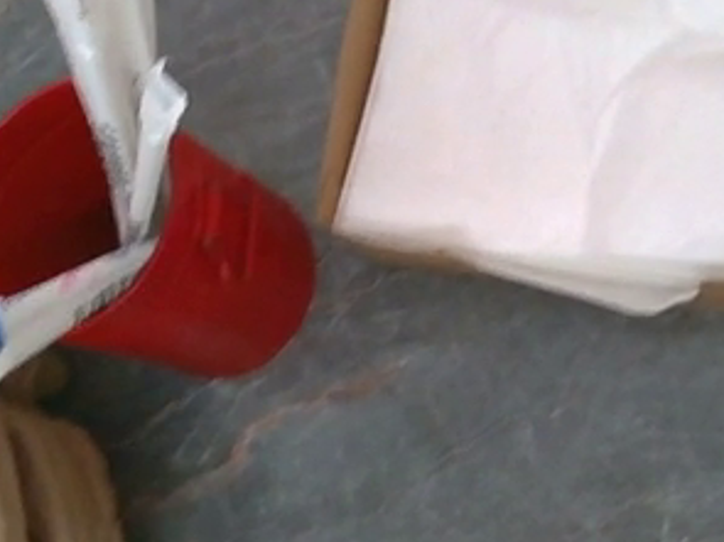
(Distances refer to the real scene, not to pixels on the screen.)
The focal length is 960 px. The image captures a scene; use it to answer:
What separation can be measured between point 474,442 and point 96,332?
15.2cm

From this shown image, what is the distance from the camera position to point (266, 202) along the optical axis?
39.1 centimetres

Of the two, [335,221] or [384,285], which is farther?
[384,285]

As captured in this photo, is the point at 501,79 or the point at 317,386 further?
the point at 317,386

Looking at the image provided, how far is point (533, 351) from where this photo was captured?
1.253 feet

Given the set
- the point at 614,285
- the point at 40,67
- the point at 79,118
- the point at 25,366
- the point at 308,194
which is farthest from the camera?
the point at 40,67

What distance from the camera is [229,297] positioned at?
1.200ft

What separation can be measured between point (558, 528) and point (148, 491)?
0.185m

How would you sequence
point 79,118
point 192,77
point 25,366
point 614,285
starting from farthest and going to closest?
point 192,77
point 25,366
point 79,118
point 614,285

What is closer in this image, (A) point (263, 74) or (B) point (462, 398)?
(B) point (462, 398)

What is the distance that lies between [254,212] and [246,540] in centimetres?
14.3

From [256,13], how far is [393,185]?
0.150 meters

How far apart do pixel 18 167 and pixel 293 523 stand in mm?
179

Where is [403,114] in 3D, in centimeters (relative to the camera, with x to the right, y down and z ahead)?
(1.7, -6.2, 38.0)

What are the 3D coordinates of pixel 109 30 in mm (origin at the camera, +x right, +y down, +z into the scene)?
(-65, -62, 256)

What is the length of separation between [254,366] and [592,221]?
166 mm

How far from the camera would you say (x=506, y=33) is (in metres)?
0.373

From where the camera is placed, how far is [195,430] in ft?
1.414

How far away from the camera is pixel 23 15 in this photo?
530mm

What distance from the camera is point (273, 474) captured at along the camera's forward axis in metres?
0.412

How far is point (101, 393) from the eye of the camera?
0.454 meters

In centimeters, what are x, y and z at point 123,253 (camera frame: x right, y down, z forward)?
(-7.5, -0.5, 31.0)

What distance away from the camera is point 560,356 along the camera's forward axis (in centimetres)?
37.7
